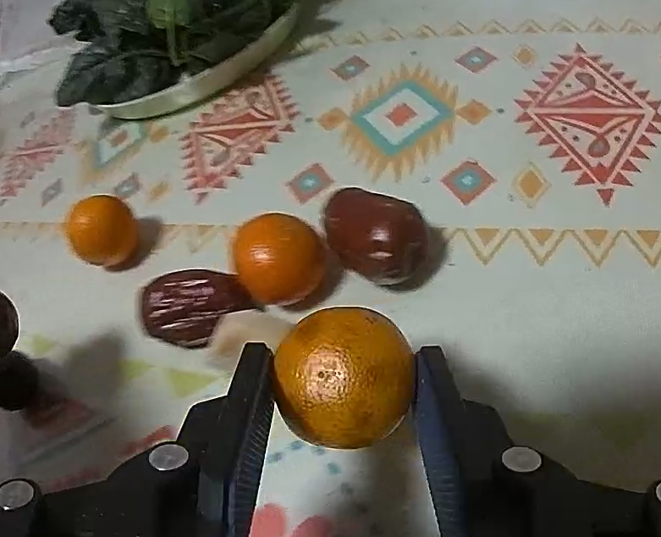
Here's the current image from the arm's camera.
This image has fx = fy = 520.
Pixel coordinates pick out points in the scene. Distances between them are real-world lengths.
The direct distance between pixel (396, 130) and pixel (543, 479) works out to 19.2 cm.
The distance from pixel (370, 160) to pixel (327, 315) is 12.9 cm.
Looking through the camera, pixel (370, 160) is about 23.0 cm away.
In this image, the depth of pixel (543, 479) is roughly 7.2 cm.
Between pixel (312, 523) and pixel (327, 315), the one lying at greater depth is pixel (312, 523).
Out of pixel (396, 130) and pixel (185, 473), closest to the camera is pixel (185, 473).
